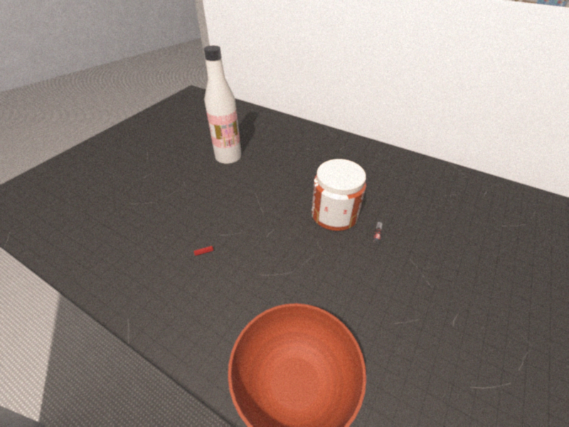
The z-distance from the camera to the bottle seen at x=221, y=109 is 619 mm.
The real-world distance between the bowl seen at x=296, y=370 and the bottle seen at x=221, y=109 is approximately 479 mm.
In this photo, of the jar seen at x=338, y=194 and the point at x=272, y=378, the more distant one is the jar seen at x=338, y=194.
From the viewpoint of this photo, the battery seen at x=378, y=233 is 551 mm away.
